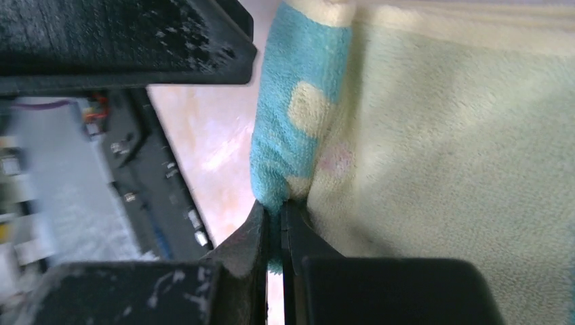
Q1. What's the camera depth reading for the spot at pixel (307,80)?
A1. Around 11.0 cm.

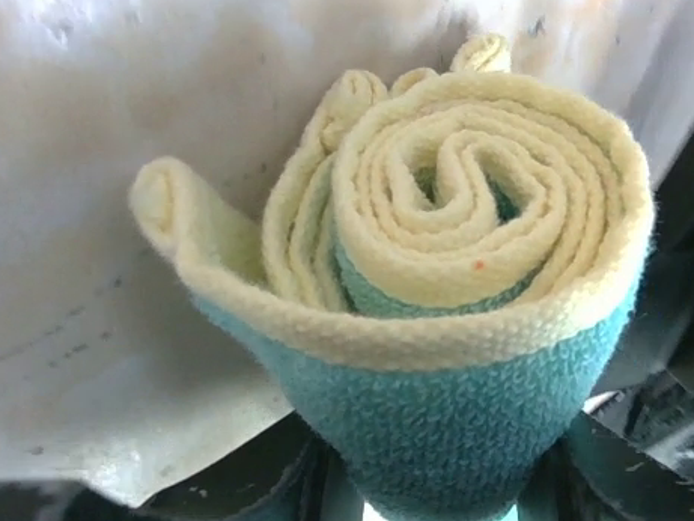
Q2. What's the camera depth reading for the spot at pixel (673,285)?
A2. Around 17.5 cm.

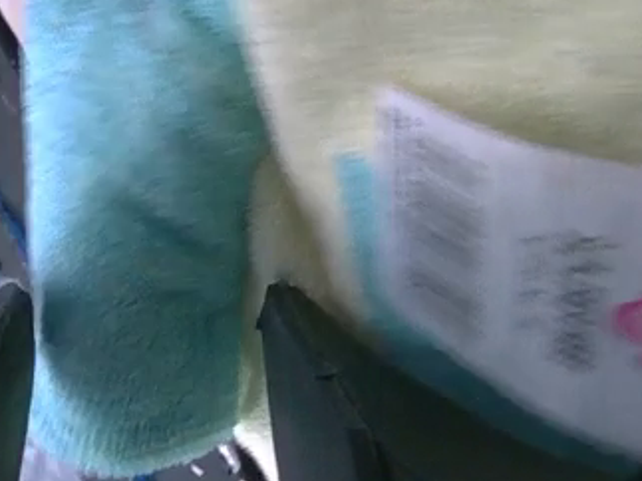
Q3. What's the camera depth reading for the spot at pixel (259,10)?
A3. Around 10.7 cm.

